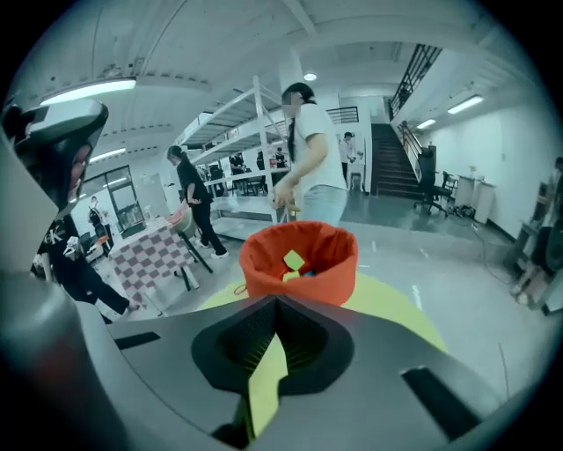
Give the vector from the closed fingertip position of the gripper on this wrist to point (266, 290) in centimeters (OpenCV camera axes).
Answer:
(-0.7, 1.6, 3.2)

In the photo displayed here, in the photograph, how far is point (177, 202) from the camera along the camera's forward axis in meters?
3.891

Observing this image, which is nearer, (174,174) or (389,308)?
(389,308)

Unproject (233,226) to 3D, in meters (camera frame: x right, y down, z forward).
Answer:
(-0.799, -0.015, 2.255)

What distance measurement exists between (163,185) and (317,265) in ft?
17.051

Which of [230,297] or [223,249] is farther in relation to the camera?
[223,249]

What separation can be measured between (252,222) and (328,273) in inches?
89.61

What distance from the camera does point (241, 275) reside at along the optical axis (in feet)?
4.539

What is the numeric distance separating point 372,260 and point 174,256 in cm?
195.8

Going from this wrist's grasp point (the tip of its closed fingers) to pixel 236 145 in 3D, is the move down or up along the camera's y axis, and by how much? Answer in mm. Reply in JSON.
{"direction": "up", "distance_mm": 1082}

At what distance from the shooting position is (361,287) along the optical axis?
29.7cm

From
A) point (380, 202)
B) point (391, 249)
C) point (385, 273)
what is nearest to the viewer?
point (385, 273)

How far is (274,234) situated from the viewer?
0.865 ft

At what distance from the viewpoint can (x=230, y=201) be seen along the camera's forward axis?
2109 mm

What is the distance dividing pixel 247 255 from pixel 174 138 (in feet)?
14.601

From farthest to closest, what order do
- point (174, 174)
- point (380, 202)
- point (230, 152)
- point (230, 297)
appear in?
point (174, 174), point (380, 202), point (230, 152), point (230, 297)

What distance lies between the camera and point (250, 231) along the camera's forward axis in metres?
2.007

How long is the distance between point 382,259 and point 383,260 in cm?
2.2

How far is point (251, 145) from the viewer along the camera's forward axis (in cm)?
164.4

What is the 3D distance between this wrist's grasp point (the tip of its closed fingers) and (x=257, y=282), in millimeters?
43

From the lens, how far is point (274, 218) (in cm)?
139.3

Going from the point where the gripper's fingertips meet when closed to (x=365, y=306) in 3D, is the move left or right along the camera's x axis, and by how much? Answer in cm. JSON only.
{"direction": "right", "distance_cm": 20.5}

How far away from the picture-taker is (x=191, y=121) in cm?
213.6

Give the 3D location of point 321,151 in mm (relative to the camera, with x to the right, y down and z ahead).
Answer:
(203, -362, 566)

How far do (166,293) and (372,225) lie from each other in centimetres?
254.8

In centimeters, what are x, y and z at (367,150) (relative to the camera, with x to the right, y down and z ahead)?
(195.9, -172.0, 237.1)

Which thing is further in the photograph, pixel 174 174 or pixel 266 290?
pixel 174 174
